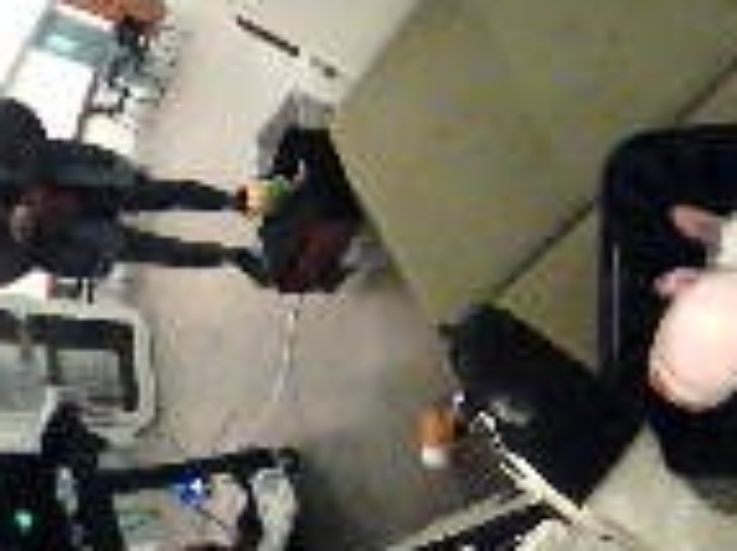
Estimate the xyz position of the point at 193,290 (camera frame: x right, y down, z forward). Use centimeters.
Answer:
(-117.3, 11.9, 257.5)

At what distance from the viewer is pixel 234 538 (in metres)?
1.244

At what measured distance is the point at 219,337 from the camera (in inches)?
86.88

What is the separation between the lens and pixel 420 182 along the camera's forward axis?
0.641 metres

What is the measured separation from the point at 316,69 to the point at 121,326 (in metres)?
2.799

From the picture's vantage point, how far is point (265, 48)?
7.911 ft

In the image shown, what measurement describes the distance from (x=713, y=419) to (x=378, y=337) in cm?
106.4

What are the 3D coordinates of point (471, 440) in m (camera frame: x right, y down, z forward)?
(0.268, 0.467, 1.026)

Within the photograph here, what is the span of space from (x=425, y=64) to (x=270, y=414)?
1611mm

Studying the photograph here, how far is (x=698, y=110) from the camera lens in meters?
0.332

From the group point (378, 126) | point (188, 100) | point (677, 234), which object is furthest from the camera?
point (188, 100)

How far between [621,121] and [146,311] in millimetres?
3897

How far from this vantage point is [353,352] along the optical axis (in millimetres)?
1396

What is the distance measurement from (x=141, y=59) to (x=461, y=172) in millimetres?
5806

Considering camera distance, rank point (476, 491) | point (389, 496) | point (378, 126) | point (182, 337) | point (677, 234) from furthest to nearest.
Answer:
point (182, 337) > point (389, 496) > point (476, 491) > point (378, 126) > point (677, 234)

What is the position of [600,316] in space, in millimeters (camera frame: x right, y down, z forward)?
(192, 40, 290)

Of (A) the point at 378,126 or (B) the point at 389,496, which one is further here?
(B) the point at 389,496

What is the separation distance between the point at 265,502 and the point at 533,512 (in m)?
1.004

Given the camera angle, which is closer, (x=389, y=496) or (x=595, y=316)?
(x=595, y=316)

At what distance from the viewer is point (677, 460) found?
0.258 metres

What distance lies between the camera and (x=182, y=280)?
2.747m

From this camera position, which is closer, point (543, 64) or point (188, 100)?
point (543, 64)

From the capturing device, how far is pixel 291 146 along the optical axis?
128.9cm
